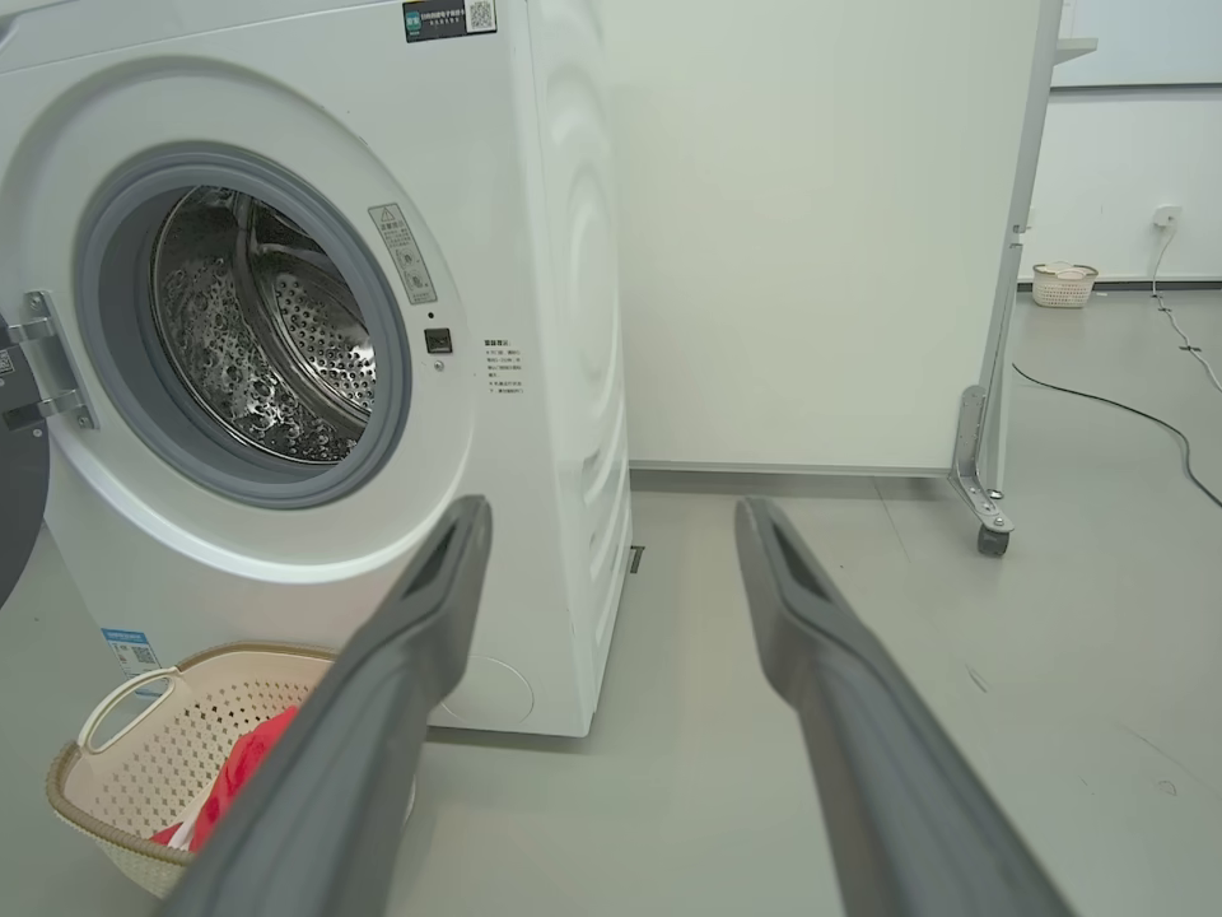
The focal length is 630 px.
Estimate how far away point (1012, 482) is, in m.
1.18
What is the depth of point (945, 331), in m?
0.98
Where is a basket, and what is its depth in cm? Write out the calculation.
Location: (158, 739)
Edge pixels: (98, 843), (242, 642)
Size in pixels = sqrt((242 - 98)**2 + (843 - 642)**2) = 247 px
Real size ~ 22.4 cm
Distance from the camera = focal length * real size / size in pixels = 630 * 22.4 / 247 = 57.1 cm
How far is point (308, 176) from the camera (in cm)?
47.0
